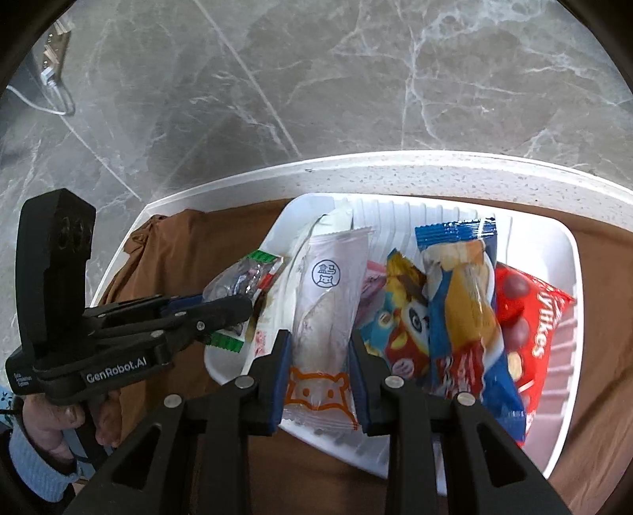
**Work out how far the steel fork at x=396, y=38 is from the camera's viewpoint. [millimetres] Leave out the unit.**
not found

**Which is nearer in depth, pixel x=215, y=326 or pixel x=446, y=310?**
pixel x=446, y=310

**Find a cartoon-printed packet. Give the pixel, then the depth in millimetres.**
x=400, y=317, 122 mm

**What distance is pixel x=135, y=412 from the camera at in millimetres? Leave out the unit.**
229

